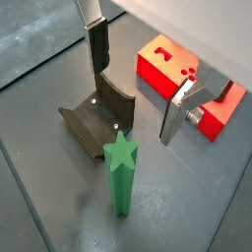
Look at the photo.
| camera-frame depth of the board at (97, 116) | 35 centimetres |
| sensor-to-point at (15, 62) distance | 40 centimetres |
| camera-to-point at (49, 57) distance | 44 centimetres |
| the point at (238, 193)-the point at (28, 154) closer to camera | the point at (238, 193) |
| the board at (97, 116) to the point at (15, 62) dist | 25 centimetres |
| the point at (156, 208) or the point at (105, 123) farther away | the point at (105, 123) |
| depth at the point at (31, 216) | 25 centimetres |
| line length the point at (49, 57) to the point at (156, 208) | 41 centimetres |
